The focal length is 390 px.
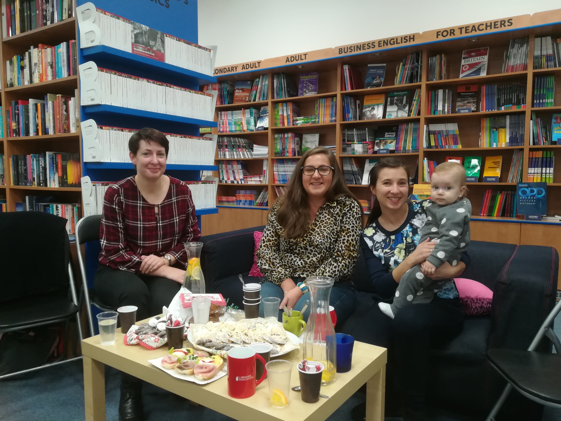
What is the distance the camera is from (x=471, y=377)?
161 centimetres

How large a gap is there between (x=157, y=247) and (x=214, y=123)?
124 cm

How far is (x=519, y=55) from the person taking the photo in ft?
11.3

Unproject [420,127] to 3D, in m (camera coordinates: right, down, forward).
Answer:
(1.37, -0.81, 3.80)

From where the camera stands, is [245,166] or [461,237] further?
[245,166]

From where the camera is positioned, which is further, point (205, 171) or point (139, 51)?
point (205, 171)

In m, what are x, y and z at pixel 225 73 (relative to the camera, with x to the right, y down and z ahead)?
(-0.67, -1.67, 4.76)

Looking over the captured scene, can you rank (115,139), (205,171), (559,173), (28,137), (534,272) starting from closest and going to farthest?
(534,272)
(115,139)
(28,137)
(559,173)
(205,171)

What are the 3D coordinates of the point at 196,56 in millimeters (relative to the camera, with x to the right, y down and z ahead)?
(-609, -1124, 2844)

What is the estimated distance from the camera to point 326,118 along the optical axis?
172 inches

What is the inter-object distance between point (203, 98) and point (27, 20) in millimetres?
1350

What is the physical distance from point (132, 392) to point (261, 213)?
10.7 ft

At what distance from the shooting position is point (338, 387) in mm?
1033

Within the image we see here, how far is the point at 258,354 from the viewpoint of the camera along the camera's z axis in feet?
3.48

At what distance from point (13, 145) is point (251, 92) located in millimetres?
2699

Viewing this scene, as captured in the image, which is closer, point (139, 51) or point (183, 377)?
point (183, 377)

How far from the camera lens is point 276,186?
15.8 ft

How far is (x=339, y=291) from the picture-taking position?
188 cm

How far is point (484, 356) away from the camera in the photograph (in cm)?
159

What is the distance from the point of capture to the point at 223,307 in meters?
1.48

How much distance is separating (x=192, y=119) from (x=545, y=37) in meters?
3.04

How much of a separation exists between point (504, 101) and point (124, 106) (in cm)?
323

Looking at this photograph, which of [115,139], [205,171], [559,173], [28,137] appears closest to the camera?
[115,139]
